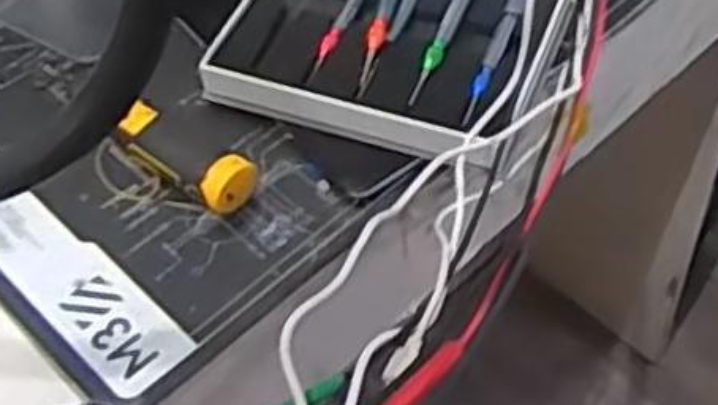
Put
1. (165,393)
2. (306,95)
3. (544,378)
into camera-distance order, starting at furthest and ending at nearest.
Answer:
(544,378)
(306,95)
(165,393)

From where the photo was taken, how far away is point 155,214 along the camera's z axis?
58.3cm

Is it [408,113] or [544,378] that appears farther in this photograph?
[544,378]

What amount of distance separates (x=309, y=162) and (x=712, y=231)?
93.8cm

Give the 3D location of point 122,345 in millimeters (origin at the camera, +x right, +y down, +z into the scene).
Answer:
(-116, 70, 538)

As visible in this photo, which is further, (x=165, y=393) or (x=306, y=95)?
(x=306, y=95)

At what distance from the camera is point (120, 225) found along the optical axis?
0.582 metres

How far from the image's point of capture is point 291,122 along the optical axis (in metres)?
0.599

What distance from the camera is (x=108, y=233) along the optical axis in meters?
0.579

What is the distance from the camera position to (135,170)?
1.946ft

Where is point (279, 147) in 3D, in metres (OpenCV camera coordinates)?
(-0.045, -0.032, 0.600)

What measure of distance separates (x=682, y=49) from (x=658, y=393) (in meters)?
0.653

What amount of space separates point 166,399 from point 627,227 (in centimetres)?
86.6

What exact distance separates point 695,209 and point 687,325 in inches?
13.87

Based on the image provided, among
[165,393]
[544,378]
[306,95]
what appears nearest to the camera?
[165,393]

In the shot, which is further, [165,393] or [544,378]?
[544,378]

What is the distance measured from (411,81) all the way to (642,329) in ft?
2.456

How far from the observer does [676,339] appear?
1326 millimetres

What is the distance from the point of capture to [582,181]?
4.114 feet

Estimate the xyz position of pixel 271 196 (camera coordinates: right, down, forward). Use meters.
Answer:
(-0.048, -0.004, 0.582)

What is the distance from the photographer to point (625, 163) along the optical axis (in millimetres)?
1242

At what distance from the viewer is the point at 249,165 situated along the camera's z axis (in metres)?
0.567

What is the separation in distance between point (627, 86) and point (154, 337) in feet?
1.216
